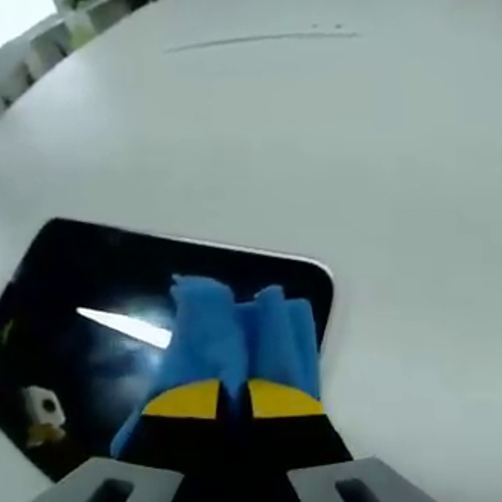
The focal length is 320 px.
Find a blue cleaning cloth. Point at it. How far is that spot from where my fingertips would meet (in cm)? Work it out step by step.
Where the fingertips would meet: pixel (244, 369), depth ≈ 12.8 cm
Blue cleaning cloth: pixel (225, 341), depth ≈ 11.2 cm
Forward = object depth − fingertip depth = 11.2 − 12.8 = -1.6 cm
Right of the fingertips ≈ -0.8 cm
Down from the fingertips ≈ -1.8 cm
Straight-line distance = √(forward² + right² + down²) = √((-1.6)² + (-0.8)² + (-1.8)²) = 2.5 cm
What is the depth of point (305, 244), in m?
0.165
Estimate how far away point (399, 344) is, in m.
0.119
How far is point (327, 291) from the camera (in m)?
0.140
